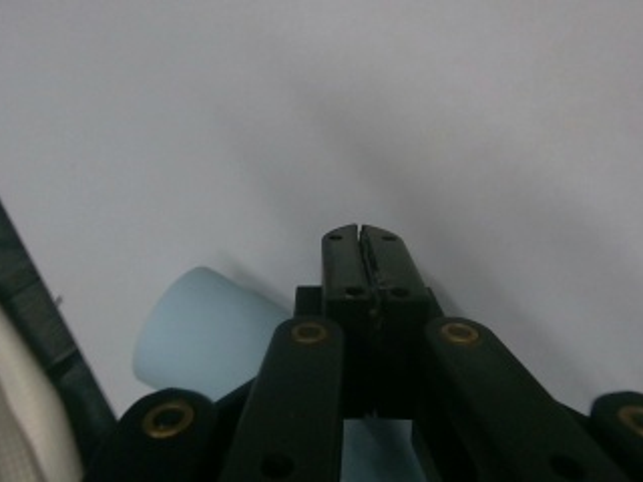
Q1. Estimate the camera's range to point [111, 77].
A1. 15.4 centimetres

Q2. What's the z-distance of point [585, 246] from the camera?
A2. 12.2 centimetres

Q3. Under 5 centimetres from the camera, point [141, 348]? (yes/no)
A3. No

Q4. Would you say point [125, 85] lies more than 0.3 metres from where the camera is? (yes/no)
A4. No

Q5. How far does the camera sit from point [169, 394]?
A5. 6.1 centimetres

